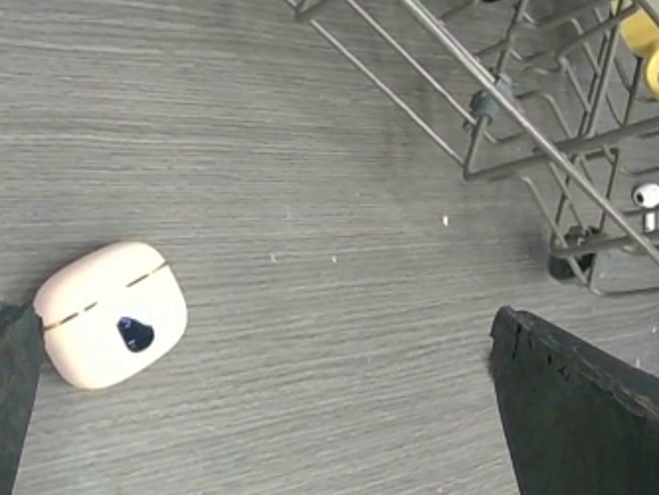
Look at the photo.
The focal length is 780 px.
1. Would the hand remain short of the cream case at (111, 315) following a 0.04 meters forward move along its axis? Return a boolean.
True
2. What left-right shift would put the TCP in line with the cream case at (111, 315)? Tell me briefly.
Close to 0.055 meters to the left.
